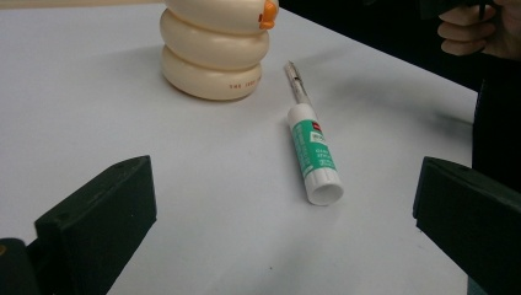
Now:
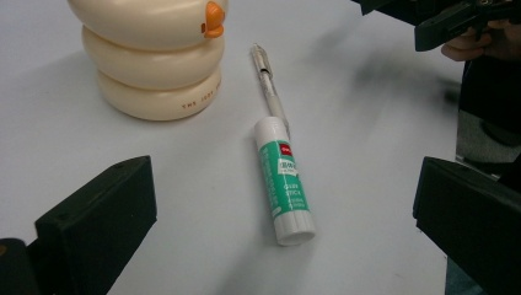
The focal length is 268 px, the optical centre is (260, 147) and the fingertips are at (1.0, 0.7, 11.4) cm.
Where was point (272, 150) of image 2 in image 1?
[305, 125]
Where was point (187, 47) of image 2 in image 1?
[243, 33]
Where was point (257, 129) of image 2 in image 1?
[291, 114]
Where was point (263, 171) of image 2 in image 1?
[296, 144]
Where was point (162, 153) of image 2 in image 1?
[207, 124]
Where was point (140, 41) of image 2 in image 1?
[209, 20]
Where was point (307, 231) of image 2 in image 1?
[337, 184]
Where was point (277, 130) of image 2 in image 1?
[308, 113]
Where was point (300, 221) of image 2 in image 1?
[330, 176]
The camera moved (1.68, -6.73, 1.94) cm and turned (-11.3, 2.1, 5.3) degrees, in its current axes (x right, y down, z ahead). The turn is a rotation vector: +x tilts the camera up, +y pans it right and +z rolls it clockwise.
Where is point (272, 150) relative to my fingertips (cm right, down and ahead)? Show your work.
In image 1: (305, 125)
Lens distortion: small
Corrected for the turn = (305, 125) rotated by (11.3, -2.1, -5.3) degrees = (292, 67)
Shift in y = 67 - 150 = -83 px
Pixels from centre = 67 - 147 = -80 px
Depth = (focal length * move down - pixels from centre * move ahead) / shift = (268 * (-6.73) - (-80) * 1.94) / (-83) = (-1803.64 - (-155.2)) / (-83) = -1648.44 / (-83) = 19.9 cm
Right of the camera = (x - centre x) * depth / focal length = (272 - 260) * 19.9 / 268 = 0.9 cm
Down from the camera = (y - centre y) * depth / focal length = (150 - 147) * 19.9 / 268 = 0.2 cm
Offset = (right, down, depth) - fingertips = (0.9, 0.2, 19.9) - (1.0, 0.7, 11.4) = (-0.1, -0.5, 8.5) cm
Would closing now pinch that exact spot? no
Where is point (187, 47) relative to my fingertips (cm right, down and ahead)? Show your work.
In image 1: (243, 33)
Lens distortion: small
Corrected for the turn = (243, 33) rotated by (11.3, -2.1, -5.3) degrees = (216, -34)
Shift in y = -34 - 47 = -81 px
Pixels from centre = -34 - 147 = -181 px
Depth = (focal length * move down - pixels from centre * move ahead) / shift = (268 * (-6.73) - (-181) * 1.94) / (-81) = (-1803.64 - (-351.14)) / (-81) = -1452.5 / (-81) = 17.9 cm
Right of the camera = (x - centre x) * depth / focal length = (187 - 260) * 17.9 / 268 = -4.9 cm
Down from the camera = (y - centre y) * depth / focal length = (47 - 147) * 17.9 / 268 = -6.7 cm
Offset = (right, down, depth) - fingertips = (-4.9, -6.7, 17.9) - (1.0, 0.7, 11.4) = (-5.9, -7.4, 6.5) cm
Would closing now pinch that exact spot? no
